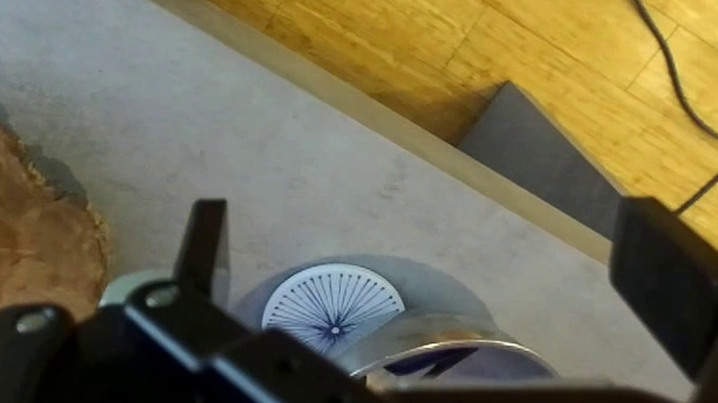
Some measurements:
How much distance lies between the spot at [234, 1] and the white patterned disc at pixel [330, 302], point to point? In cm, please. Return JSON.
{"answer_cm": 80.0}
I need the depth offset of the spot at [234, 1] relative to the white patterned disc at pixel [330, 302], please. In cm, please. Return JSON.
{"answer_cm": 66.2}
How much distance lies between the bowl at pixel [397, 335] and the spot at [609, 209], point to point? In cm, please. Return JSON.
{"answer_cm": 55.2}
Okay, the spot at [684, 200] versus the bowl at pixel [397, 335]: which one's closer to the camera? Return JSON.
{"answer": "bowl at pixel [397, 335]"}
Of the two, the spot at [313, 39] and the spot at [609, 209], which one is farther back? Return JSON.
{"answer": "spot at [313, 39]"}
The spot at [522, 270] or the spot at [520, 115]: which one is nearer the camera? Return JSON.
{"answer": "spot at [522, 270]"}
